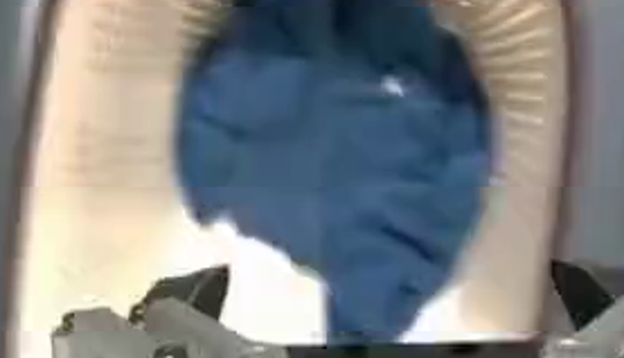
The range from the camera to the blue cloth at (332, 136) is 0.448 m.
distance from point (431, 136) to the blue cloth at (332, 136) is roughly 0.059 m
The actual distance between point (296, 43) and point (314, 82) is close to 0.025 m.
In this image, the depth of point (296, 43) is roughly 0.437 m.
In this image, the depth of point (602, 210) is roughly 0.437 m.
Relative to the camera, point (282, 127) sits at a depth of 0.453 m.
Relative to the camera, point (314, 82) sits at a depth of 0.442 m.
